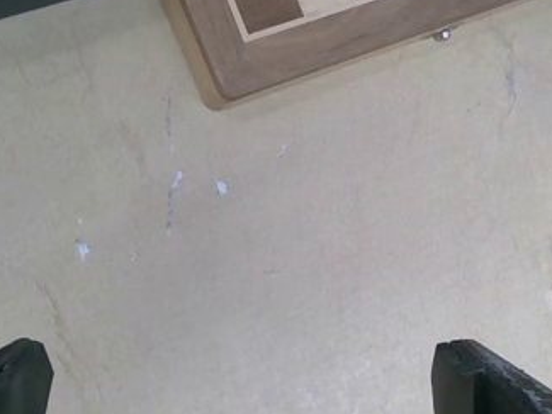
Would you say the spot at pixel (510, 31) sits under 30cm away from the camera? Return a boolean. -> false
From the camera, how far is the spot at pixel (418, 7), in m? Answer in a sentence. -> In this image, the depth of the spot at pixel (418, 7) is roughly 0.375m.
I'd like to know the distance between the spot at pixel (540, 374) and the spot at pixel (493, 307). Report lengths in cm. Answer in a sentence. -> Measured point to point, the spot at pixel (540, 374) and the spot at pixel (493, 307) are 5.0cm apart.
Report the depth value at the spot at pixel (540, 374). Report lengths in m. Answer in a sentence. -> Seen from the camera, the spot at pixel (540, 374) lies at a depth of 0.411m.
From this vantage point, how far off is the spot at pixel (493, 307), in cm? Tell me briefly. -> The spot at pixel (493, 307) is at a depth of 40.3cm.
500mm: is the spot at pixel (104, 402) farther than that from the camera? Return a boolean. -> false
